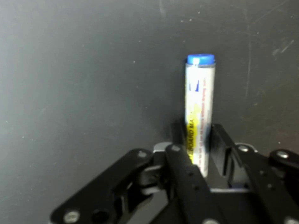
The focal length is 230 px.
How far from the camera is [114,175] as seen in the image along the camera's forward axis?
0.104 meters

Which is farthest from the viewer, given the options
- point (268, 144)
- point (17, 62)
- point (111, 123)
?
point (268, 144)

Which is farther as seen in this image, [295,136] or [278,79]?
[295,136]

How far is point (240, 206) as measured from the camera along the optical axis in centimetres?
8.7

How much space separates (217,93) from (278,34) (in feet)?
0.193

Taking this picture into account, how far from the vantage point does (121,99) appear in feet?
0.539

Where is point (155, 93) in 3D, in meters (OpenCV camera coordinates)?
(0.004, -0.013, 0.166)

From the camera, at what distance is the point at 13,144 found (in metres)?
0.166

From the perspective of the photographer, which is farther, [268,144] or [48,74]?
[268,144]

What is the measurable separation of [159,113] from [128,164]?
68 millimetres

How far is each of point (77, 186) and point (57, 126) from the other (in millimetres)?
53

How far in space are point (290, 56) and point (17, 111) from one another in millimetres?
198

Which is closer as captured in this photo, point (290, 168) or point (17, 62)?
point (290, 168)

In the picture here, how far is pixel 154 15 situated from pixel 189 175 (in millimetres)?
103

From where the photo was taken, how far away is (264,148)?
0.649ft

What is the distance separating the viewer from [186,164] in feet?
0.345

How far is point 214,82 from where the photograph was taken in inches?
6.66

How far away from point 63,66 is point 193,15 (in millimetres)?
91

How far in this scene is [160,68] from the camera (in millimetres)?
160

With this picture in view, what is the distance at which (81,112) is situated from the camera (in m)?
0.164

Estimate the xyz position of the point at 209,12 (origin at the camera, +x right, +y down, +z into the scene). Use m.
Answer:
(0.039, -0.065, 0.151)

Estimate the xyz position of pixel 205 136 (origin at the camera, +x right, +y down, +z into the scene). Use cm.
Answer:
(4.0, 1.7, 16.6)

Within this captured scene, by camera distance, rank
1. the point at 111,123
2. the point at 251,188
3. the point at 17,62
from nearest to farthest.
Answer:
the point at 251,188, the point at 17,62, the point at 111,123
